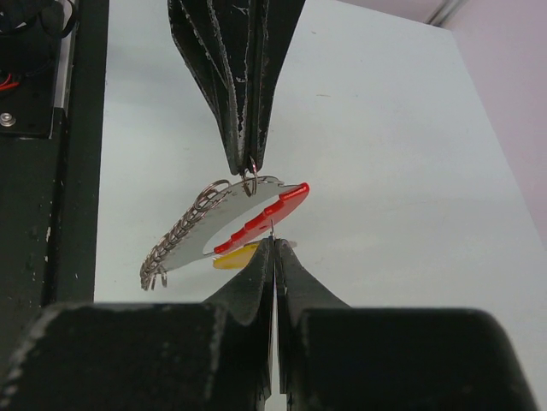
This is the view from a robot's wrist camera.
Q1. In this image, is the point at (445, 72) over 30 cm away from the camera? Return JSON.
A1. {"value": true}

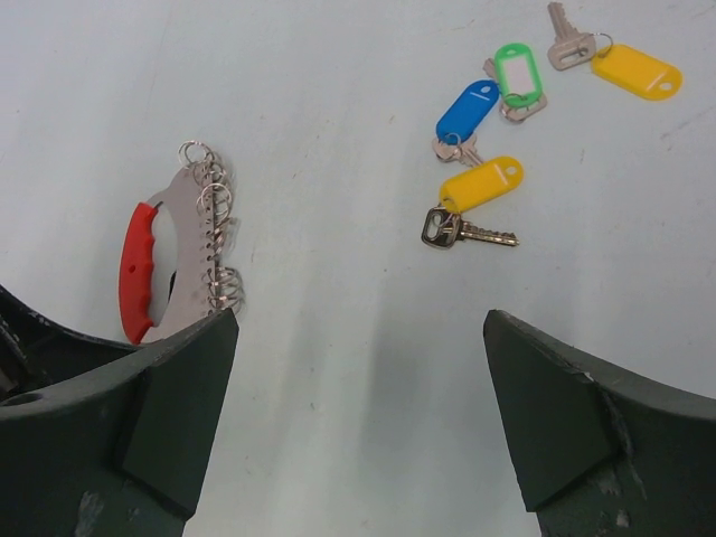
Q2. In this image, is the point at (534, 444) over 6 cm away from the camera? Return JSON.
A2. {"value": true}

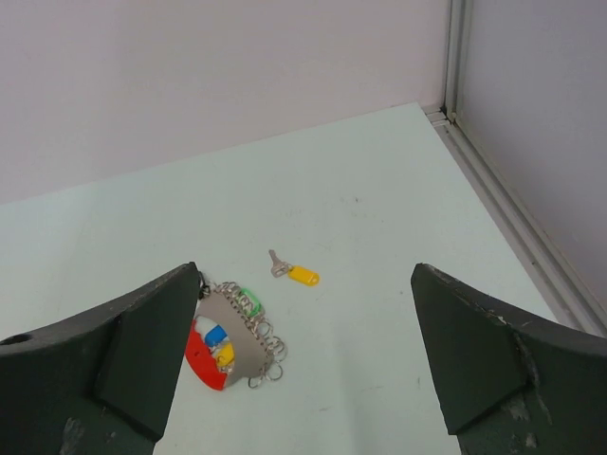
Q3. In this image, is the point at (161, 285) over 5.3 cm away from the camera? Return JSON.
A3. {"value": true}

